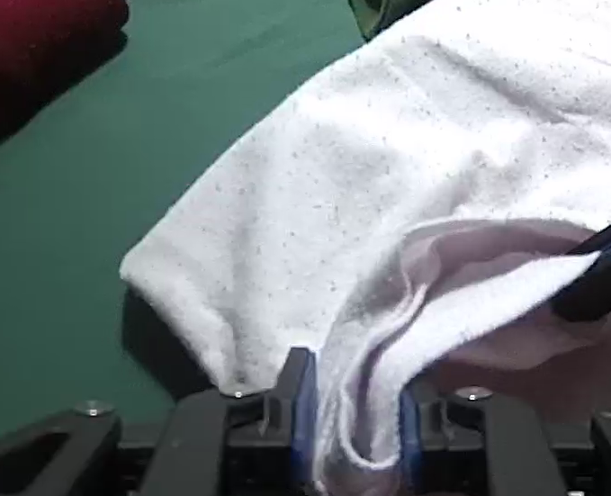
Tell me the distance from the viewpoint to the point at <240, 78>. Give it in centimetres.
I'd say 35.5 centimetres.
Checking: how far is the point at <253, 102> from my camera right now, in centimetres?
It's roughly 33.8 centimetres from the lens.
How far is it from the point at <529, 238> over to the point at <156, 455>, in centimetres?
My estimate is 11.7 centimetres.
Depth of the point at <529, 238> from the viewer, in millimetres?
That's 169 millimetres.
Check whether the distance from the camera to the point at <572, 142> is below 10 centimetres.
Nope.
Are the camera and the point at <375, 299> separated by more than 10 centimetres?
Yep.
